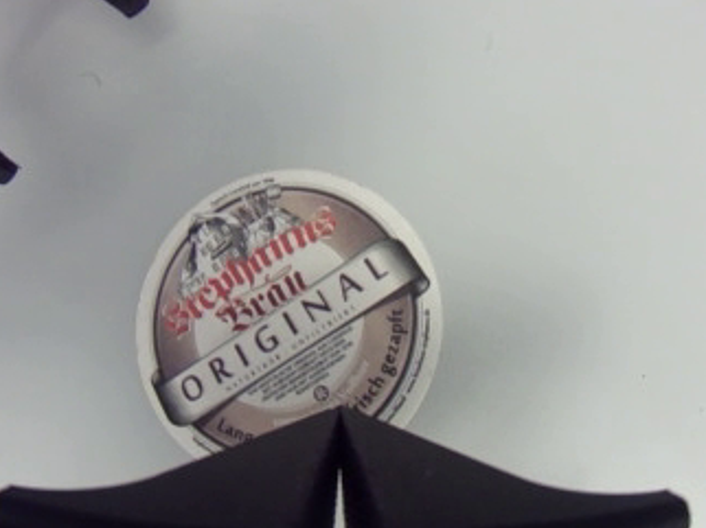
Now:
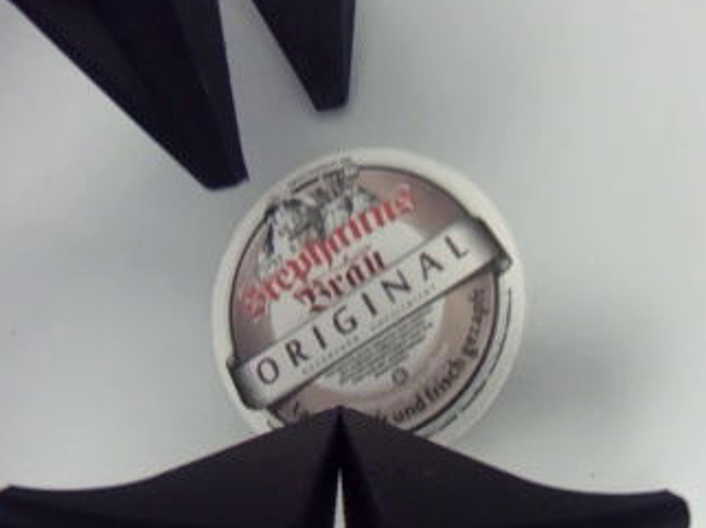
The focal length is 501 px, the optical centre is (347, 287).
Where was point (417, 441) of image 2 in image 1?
on the gripper
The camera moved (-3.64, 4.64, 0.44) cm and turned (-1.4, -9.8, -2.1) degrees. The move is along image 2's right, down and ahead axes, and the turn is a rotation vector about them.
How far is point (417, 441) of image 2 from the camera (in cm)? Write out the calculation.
Match in image 1: it moves with the camera, so can't triangulate
Depth: about 9.6 cm
